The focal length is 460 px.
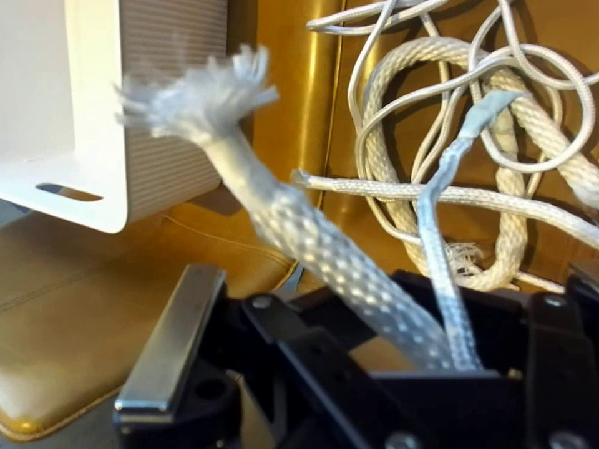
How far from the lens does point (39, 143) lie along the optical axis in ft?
2.00

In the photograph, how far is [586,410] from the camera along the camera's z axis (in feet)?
0.25

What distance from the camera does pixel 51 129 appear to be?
620 millimetres

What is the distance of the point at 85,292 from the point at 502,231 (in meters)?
0.39

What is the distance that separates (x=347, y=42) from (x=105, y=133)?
1.230 feet

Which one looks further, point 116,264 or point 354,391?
point 116,264

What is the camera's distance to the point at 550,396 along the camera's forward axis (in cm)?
7.9

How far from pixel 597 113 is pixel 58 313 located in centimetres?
46.3

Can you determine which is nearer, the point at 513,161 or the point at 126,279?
the point at 513,161

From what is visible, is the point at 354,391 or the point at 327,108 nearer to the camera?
the point at 354,391

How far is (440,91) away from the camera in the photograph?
349 millimetres

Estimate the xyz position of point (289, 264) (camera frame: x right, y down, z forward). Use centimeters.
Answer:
(-1.0, 4.0, 45.7)

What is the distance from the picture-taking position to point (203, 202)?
1.789 ft

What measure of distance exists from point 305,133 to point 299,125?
11mm

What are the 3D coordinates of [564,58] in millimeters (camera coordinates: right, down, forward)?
(188, -118, 327)

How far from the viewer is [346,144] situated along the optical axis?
1.414 ft

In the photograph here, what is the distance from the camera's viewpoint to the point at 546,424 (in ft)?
0.24

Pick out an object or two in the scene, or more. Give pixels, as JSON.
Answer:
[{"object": "thinner strand", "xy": [432, 241]}]
